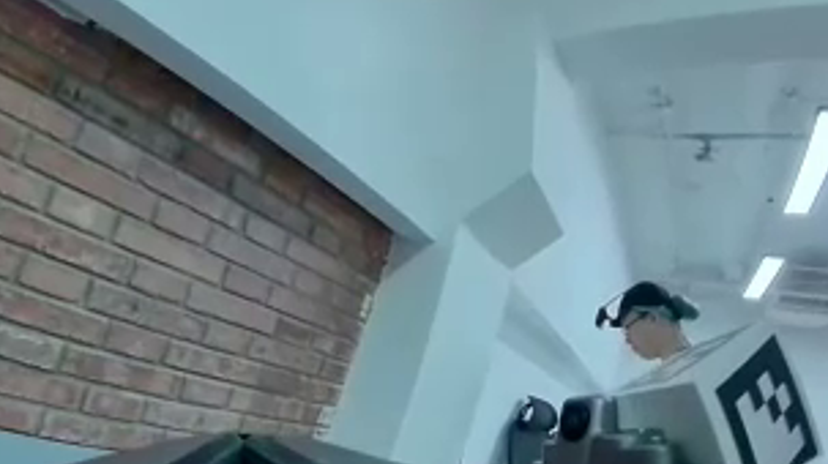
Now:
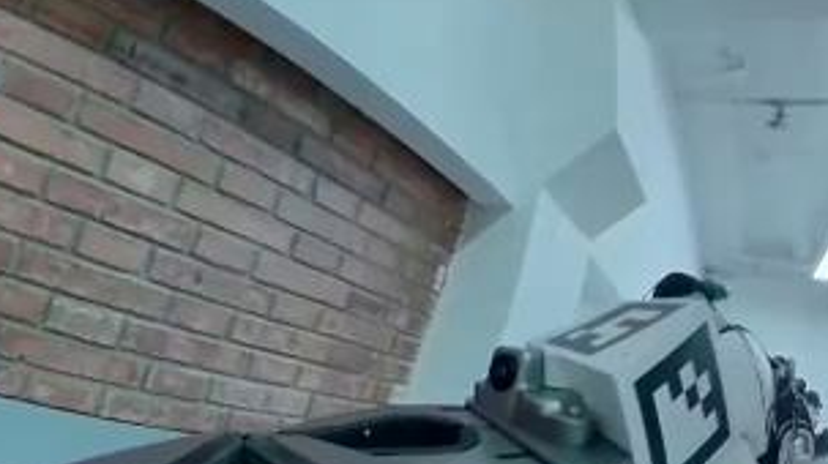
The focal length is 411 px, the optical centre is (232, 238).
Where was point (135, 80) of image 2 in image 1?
[78, 122]
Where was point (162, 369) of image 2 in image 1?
[99, 392]
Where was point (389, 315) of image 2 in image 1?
[316, 341]
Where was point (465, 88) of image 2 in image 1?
[389, 133]
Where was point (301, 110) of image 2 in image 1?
[235, 152]
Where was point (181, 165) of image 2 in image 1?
[120, 201]
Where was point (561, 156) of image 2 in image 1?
[479, 195]
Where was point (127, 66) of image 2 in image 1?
[71, 109]
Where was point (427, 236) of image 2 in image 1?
[354, 267]
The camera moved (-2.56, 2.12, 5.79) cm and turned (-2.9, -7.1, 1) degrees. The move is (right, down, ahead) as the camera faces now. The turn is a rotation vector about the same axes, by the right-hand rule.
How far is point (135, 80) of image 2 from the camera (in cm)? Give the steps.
Same point in image 1: (78, 122)
Lens distortion: too large to triangulate
Estimated depth ≈ 58.5 cm
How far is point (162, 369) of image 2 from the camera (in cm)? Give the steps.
Same point in image 1: (99, 392)
Lens distortion: too large to triangulate
Estimated depth ≈ 64.7 cm
